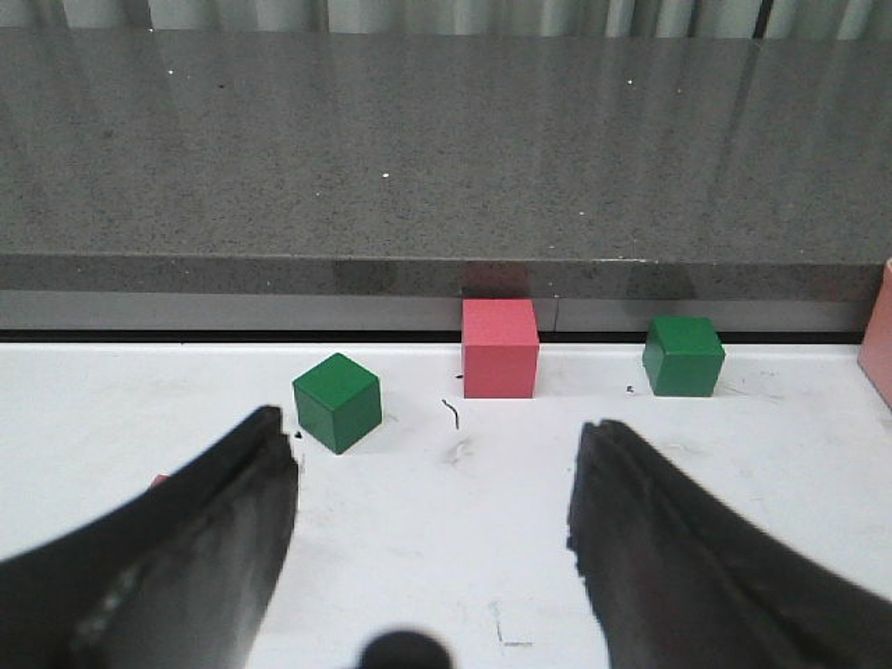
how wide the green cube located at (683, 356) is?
Close to 67 millimeters.
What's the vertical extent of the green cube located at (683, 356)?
It stands 50 millimeters high.
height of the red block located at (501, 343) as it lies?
It stands 61 millimeters high.
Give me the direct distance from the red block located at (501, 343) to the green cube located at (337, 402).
Estimated: 134 millimeters.
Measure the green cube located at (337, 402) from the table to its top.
It stands 49 millimeters high.
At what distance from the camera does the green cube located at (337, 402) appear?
Depth: 502 millimeters.
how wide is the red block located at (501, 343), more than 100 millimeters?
no
